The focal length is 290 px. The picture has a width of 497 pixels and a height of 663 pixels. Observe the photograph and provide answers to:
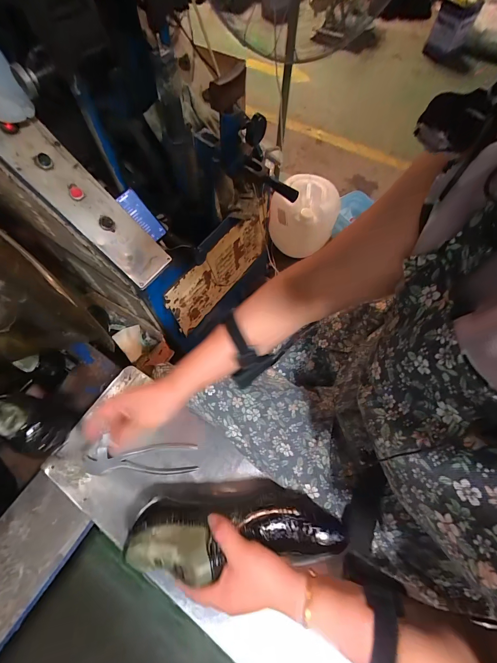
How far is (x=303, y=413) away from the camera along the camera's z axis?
0.463m

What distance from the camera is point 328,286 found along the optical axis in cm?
34.6

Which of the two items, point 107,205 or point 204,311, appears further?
point 204,311

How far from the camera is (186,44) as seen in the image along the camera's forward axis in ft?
2.592

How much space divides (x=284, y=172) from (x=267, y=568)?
2224 millimetres

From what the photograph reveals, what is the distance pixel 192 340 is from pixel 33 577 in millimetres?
870

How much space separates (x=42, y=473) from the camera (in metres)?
0.486

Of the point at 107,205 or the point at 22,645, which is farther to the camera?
the point at 107,205

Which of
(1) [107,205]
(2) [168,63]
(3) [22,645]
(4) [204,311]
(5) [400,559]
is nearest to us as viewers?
(5) [400,559]

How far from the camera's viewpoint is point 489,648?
0.264 meters

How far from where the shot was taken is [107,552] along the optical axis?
45.4 centimetres

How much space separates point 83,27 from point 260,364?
69.0cm

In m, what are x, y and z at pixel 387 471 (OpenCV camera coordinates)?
(0.136, 0.137, 0.282)

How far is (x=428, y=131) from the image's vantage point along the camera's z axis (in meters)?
0.195

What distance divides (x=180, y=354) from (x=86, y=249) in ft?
1.823

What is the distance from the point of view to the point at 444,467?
0.695 feet

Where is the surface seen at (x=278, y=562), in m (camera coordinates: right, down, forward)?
(0.035, 0.270, 0.337)

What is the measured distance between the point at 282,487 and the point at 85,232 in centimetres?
73.5

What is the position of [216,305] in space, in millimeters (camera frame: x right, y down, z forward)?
(-137, -111, 1245)

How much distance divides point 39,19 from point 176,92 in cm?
25.7

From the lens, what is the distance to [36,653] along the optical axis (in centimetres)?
40.8

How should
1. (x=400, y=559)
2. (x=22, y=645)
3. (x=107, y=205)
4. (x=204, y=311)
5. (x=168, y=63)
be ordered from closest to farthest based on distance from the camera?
(x=400, y=559)
(x=22, y=645)
(x=168, y=63)
(x=107, y=205)
(x=204, y=311)

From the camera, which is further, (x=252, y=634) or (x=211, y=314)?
(x=211, y=314)
